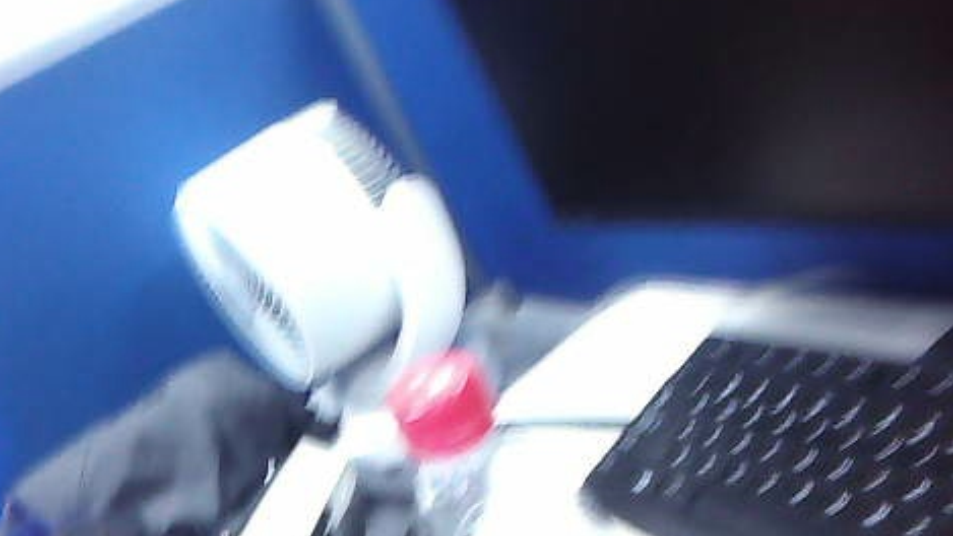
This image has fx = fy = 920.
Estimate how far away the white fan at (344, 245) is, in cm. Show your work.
Physical span ≈ 19.8 cm
Edge pixels: (228, 320), (433, 188)
Span in the image = √((433 - 228)² + (320 - 188)²) = 244 px
Depth = focal length × physical span / span in the image = 920 × 19.8 / 244 = 74.7 cm
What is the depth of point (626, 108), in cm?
47.6
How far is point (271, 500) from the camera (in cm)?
34.3
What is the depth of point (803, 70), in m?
0.390
